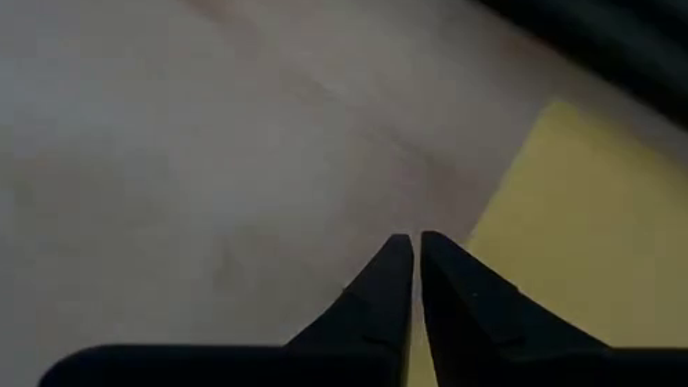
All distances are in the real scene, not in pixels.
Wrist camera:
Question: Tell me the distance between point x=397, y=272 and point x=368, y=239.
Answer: Approximately 3.5 centimeters.

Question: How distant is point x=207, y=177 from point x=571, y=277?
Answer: Approximately 9.6 centimeters.

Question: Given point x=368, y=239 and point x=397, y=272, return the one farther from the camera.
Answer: Point x=368, y=239.

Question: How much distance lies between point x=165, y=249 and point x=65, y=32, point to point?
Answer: Approximately 6.6 centimeters.

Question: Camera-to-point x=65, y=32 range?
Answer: Approximately 12.5 centimeters.

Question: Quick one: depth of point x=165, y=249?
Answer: Approximately 12.3 centimeters.

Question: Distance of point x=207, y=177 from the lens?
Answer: Approximately 12.1 centimeters.

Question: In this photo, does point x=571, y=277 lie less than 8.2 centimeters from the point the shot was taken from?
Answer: No.

